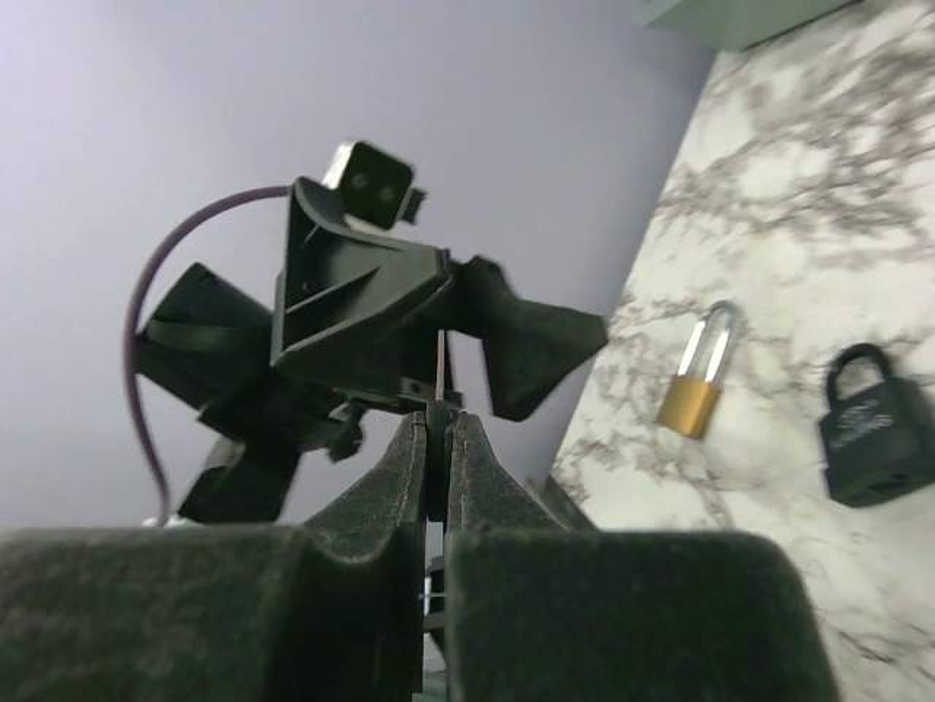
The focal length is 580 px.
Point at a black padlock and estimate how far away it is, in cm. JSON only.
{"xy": [878, 432], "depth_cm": 27.6}
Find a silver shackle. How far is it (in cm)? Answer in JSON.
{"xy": [725, 307], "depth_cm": 47.3}
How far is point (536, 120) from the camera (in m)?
0.696
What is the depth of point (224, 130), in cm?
63.6
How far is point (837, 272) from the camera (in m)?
0.373
